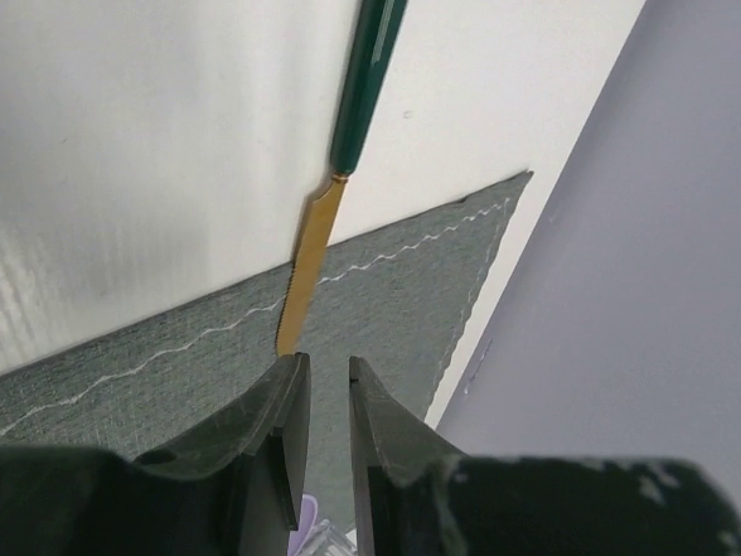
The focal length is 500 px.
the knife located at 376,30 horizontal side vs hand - right
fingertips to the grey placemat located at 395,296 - 17.5 cm
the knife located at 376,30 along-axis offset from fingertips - 10.2 cm
